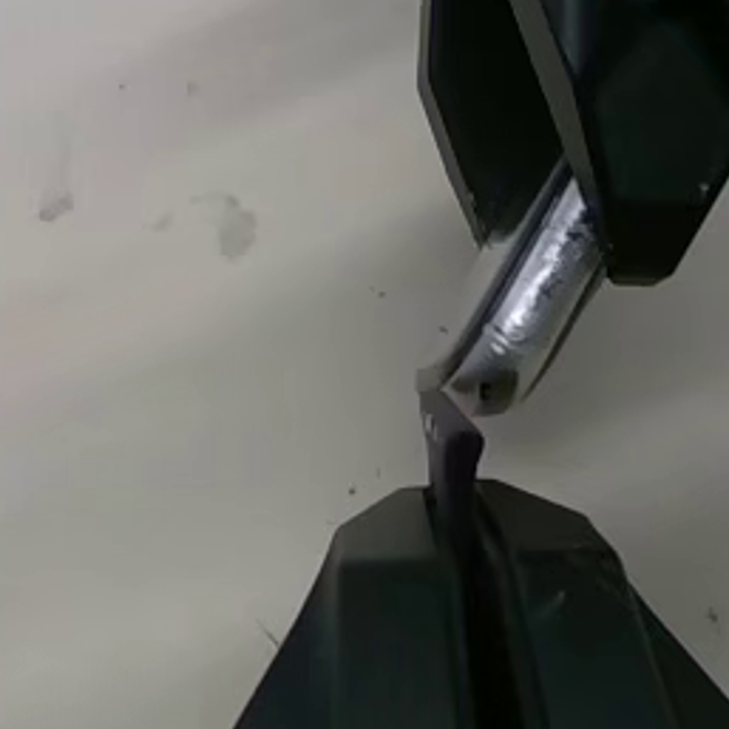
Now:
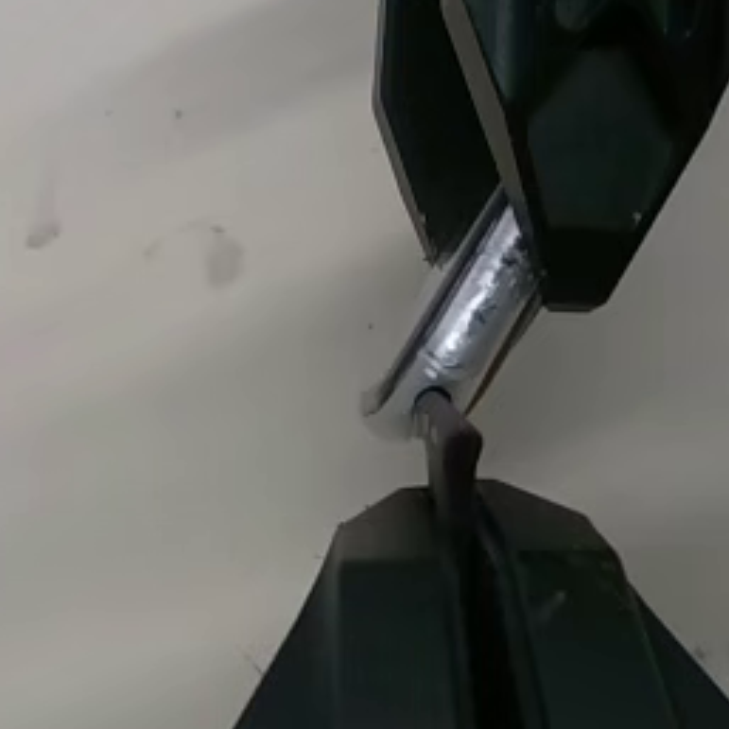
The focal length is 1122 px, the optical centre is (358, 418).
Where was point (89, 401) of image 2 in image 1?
[101, 372]
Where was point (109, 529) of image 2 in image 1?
[121, 498]
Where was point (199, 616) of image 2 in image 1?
[212, 585]
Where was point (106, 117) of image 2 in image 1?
[118, 92]
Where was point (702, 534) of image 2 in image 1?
[718, 499]
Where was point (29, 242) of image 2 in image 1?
[41, 216]
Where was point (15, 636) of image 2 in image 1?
[27, 605]
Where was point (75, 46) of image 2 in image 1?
[87, 22]
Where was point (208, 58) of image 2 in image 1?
[220, 31]
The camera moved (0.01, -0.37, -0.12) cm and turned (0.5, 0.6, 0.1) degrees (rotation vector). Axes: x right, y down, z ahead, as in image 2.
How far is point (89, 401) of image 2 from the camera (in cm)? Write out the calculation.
Same point in image 1: (101, 372)
Lens distortion: small
Corrected for the turn = (101, 372) rotated by (-0.5, -0.6, -0.1) degrees = (89, 382)
Shift in y = 382 - 401 = -19 px
Pixels from centre = 382 - 418 = -36 px
Depth = (focal length * move down - pixels from centre * move ahead) / shift = (1122 * (-0.37) - (-36) * (-0.12)) / (-19) = (-415.14 - 4.32) / (-19) = -419.46 / (-19) = 22.1 cm
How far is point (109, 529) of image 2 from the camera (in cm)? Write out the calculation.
Same point in image 1: (121, 498)
Lens distortion: small
Corrected for the turn = (121, 498) rotated by (-0.5, -0.6, -0.1) degrees = (109, 508)
Shift in y = 508 - 529 = -21 px
Pixels from centre = 508 - 418 = 90 px
Depth = (focal length * move down - pixels from centre * move ahead) / shift = (1122 * (-0.37) - 90 * (-0.12)) / (-21) = (-415.14 - (-10.8)) / (-21) = -404.34 / (-21) = 19.3 cm
